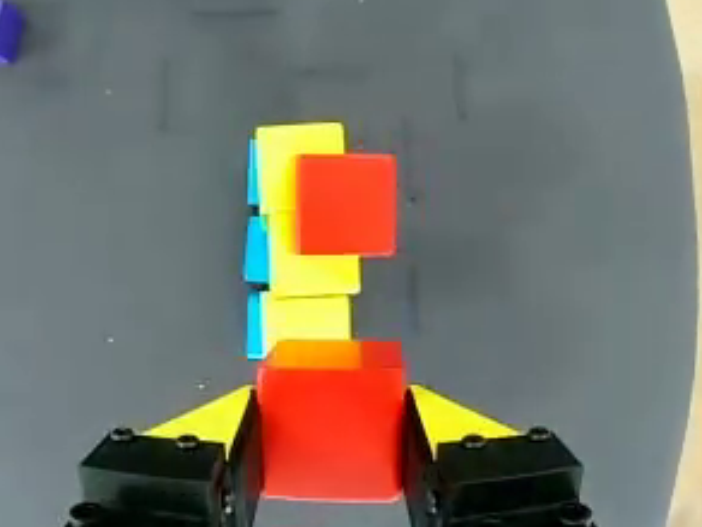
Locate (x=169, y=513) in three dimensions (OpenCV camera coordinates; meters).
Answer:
(-0.027, 0.039, 0.068)

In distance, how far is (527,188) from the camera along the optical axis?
0.917ft

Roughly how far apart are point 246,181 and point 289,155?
91 millimetres

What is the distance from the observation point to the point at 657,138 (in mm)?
292

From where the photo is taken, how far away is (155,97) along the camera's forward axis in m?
0.246

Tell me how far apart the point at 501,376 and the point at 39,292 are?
0.866 feet

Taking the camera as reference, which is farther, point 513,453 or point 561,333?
point 561,333

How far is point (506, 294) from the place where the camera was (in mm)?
280

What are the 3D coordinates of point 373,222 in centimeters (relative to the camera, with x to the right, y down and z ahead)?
(0.7, -1.2, 14.9)

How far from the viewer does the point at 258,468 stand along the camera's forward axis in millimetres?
99

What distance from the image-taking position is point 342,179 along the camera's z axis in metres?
0.147

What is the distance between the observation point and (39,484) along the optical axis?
246mm

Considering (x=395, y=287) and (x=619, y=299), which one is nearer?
(x=395, y=287)

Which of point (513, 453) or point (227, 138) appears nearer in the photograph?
point (513, 453)

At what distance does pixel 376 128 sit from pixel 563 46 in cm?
13.7

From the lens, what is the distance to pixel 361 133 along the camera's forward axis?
26.4 cm

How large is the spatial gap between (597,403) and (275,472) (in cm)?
26.4

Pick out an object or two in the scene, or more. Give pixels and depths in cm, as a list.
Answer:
- red cube (330, 429): 10.1 cm
